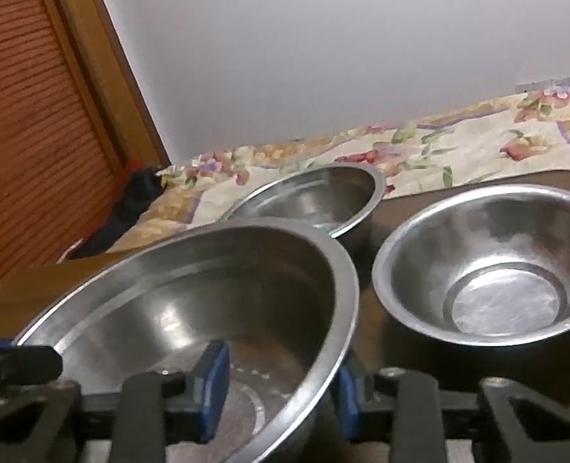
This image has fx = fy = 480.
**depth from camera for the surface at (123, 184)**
That's 1.46 m.

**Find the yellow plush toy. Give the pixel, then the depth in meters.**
I can't tell, because I don't see any yellow plush toy.

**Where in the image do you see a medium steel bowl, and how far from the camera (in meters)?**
(502, 261), 0.26 m

